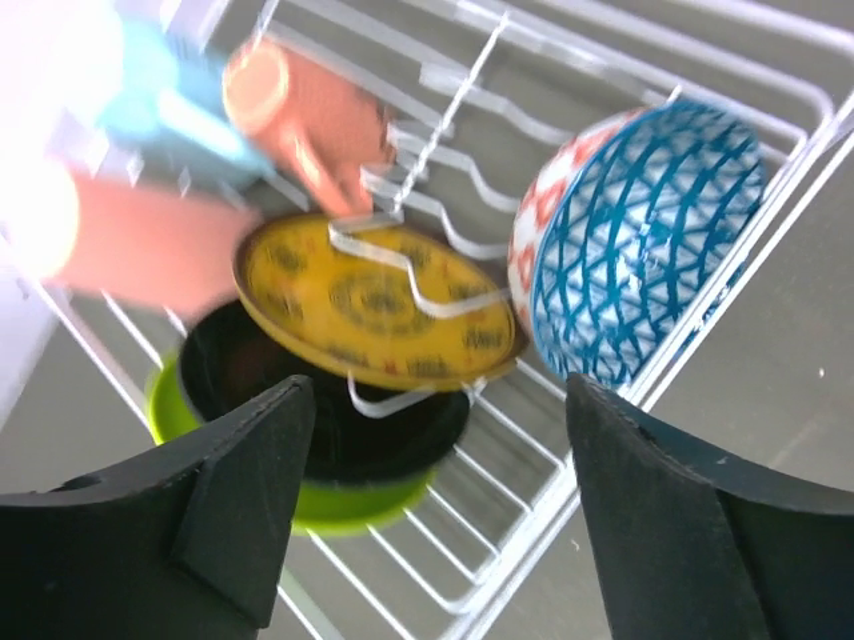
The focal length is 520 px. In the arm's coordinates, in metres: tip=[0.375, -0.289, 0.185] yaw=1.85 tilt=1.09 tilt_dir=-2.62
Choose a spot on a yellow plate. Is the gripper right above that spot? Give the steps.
Yellow plate: pixel (380, 307)
Going straight down, the gripper lands at: (564, 398)
Offset right in the image ~ -0.073 m
Offset up in the image ~ 0.045 m
Image right, in the arm's axes = (cos(yaw), sin(yaw)) = (cos(1.85), sin(1.85)) = (-0.276, 0.961)
Image up, in the arm's axes = (-sin(yaw), cos(yaw)) = (-0.961, -0.276)
Move = offset right * image right + offset up * image up = -0.073 * (-0.276, 0.961) + 0.045 * (-0.961, -0.276) = (-0.023, -0.083) m
Target = tip + move = (0.375, -0.289) + (-0.023, -0.083) = (0.352, -0.372) m
Length of the move = sqrt((-0.023)**2 + (-0.083)**2) = 0.086 m
Lined up (within 0.02 m)? 0.086 >= 0.02, so no
